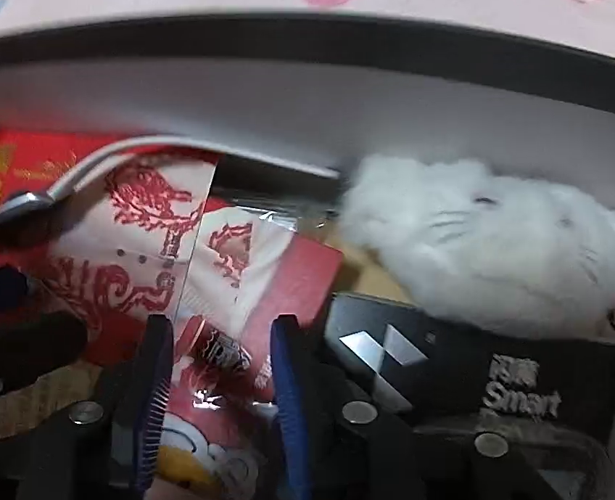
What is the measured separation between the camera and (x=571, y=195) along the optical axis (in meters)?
0.104

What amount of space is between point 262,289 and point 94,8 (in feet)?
0.694

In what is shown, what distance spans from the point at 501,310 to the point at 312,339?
5.6cm

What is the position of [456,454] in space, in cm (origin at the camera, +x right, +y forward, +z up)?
(3.0, 7.7, -3.9)

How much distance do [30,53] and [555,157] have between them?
6.14 inches

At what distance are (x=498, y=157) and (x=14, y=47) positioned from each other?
148 mm

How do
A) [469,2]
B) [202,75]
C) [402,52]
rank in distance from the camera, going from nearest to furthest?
[402,52] < [202,75] < [469,2]

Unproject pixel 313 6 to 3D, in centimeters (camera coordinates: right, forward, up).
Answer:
(0.7, 19.7, 11.9)

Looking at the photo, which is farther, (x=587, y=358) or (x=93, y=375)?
(x=93, y=375)

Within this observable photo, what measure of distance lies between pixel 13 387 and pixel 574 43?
25.7 centimetres

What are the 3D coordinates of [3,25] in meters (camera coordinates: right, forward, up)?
(-0.215, 0.237, 0.163)

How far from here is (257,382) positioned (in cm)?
13.2

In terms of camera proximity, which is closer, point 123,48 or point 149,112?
point 123,48

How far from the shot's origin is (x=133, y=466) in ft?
0.221

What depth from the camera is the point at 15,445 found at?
0.066m

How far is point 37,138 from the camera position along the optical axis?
0.165 meters

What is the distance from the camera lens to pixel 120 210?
154 mm

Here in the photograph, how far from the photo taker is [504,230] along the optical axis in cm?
9.9

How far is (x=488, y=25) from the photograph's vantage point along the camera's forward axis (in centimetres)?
17.9

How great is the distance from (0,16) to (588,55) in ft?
1.169

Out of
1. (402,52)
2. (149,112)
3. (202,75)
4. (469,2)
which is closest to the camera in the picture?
(402,52)

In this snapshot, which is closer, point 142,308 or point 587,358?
point 587,358

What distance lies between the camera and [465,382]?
0.392ft
